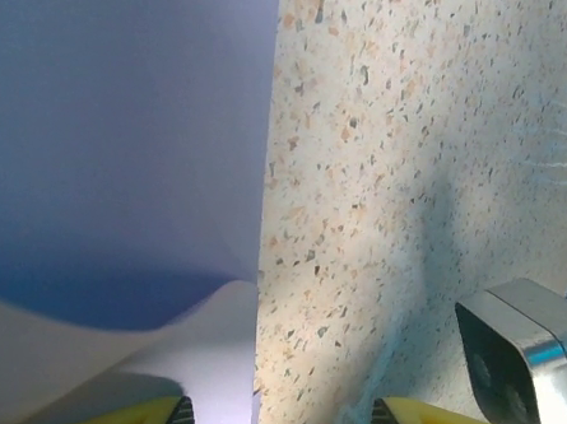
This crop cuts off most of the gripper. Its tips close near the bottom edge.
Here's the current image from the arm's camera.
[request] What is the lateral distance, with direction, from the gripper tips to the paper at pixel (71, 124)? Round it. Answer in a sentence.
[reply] The left/right gap between the gripper fingers and the paper at pixel (71, 124) measures 3 cm to the left.
